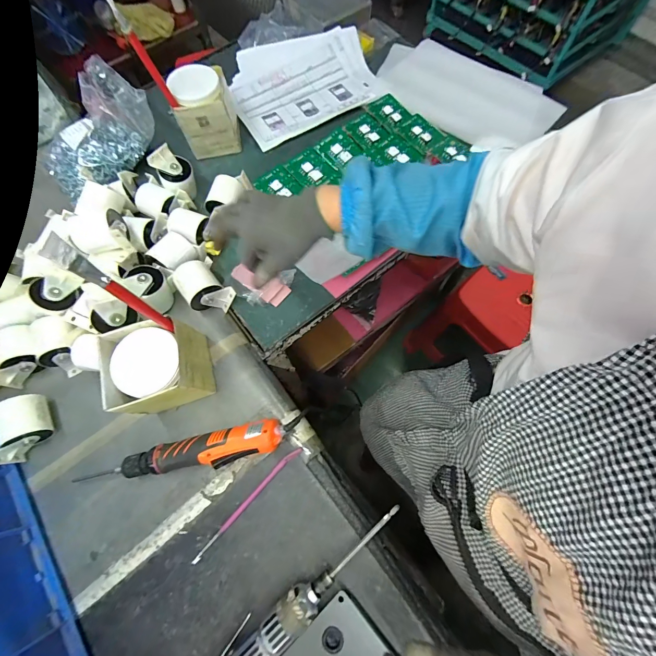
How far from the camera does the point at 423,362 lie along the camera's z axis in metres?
1.276

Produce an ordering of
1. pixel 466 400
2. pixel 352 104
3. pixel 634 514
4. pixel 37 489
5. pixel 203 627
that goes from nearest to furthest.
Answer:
pixel 634 514
pixel 466 400
pixel 203 627
pixel 37 489
pixel 352 104

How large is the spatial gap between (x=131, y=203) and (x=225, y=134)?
245 mm

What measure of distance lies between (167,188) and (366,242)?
474mm

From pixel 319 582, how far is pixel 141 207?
69.7 cm

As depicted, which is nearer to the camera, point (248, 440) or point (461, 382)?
point (461, 382)

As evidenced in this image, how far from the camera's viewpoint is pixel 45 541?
1.479 ft

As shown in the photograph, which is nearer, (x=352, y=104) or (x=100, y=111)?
(x=100, y=111)

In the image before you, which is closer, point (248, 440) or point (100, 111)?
point (248, 440)

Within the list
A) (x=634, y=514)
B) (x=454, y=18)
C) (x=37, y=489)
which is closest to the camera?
(x=634, y=514)

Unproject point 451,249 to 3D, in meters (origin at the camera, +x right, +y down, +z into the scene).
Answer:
(0.146, -0.093, 0.370)

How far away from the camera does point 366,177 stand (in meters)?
0.335

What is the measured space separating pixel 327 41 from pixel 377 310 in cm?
70.4

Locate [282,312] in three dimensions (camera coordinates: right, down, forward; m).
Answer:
(-0.080, -0.027, 0.550)

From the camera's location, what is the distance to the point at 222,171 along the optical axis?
713 millimetres

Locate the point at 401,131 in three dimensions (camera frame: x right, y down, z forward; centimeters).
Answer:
(14.5, -38.9, 62.2)

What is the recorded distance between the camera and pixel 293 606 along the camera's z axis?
1.225ft

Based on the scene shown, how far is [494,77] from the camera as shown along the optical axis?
753 mm

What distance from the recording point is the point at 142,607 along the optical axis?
41.6 centimetres

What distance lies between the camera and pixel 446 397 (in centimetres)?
39.7

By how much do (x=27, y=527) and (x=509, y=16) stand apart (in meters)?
2.804

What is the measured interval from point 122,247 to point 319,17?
787mm

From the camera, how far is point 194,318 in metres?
0.554
